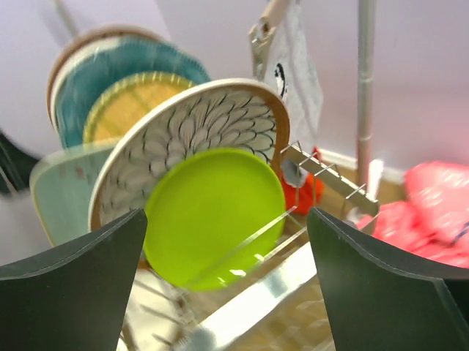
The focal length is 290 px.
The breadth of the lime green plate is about 148 mm.
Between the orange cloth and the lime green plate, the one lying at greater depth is the orange cloth.
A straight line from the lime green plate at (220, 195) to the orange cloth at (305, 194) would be 365 mm long.
